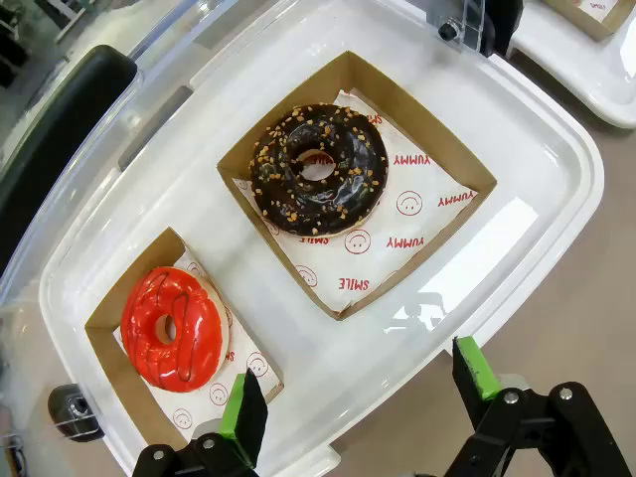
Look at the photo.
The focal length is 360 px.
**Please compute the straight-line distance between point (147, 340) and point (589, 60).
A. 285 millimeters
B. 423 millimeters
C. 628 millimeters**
B

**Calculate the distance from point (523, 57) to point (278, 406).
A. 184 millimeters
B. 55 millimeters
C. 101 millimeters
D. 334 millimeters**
D

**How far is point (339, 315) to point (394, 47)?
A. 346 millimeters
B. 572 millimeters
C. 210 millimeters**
C

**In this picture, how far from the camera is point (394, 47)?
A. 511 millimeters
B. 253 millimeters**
B

